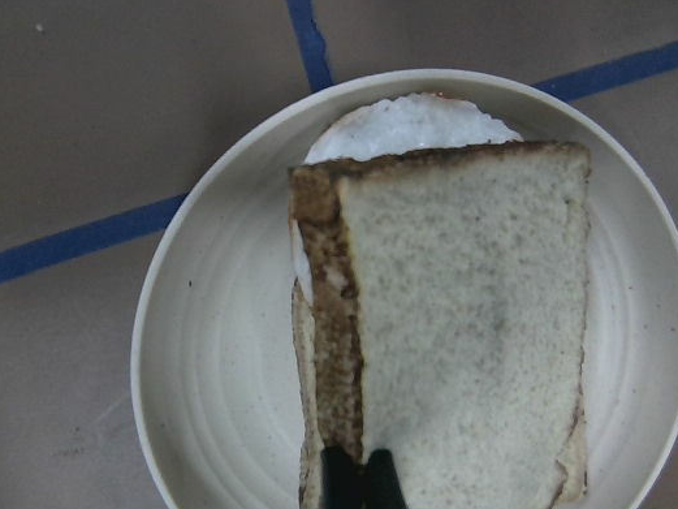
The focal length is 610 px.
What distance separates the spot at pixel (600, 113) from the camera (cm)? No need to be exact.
I'd say 23cm.

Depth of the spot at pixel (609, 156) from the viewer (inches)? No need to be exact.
Approximately 8in.

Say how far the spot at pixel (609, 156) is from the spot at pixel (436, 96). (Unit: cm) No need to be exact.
About 6cm apart.

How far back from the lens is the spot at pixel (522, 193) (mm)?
Depth: 170mm.

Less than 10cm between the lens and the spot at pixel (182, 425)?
no

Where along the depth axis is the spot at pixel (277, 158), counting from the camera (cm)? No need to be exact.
The camera is 20cm from the spot at pixel (277, 158).

